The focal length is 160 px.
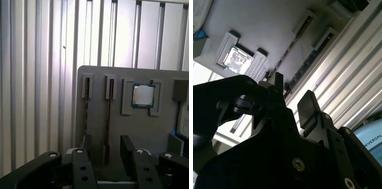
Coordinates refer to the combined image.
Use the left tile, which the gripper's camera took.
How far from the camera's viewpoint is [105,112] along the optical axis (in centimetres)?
26.1

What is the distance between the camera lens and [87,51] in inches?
10.19

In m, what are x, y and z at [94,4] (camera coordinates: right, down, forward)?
(-0.001, -0.142, 0.251)

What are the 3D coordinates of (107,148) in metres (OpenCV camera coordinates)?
(0.020, 0.085, 0.253)

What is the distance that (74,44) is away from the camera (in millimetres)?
257

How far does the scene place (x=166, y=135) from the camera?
27.1 cm

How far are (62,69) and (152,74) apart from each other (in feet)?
0.48

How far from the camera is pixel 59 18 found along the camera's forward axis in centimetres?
25.1

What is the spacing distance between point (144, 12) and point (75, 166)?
256mm

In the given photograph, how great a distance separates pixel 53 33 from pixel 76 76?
0.253ft

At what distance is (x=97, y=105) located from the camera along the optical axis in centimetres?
25.8

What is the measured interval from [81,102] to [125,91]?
72 mm

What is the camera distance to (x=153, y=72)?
0.26 metres

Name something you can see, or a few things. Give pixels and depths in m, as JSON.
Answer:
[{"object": "ram", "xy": [108, 106], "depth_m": 0.257}, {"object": "grey tray", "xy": [142, 130], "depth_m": 0.268}]

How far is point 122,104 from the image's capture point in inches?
10.02
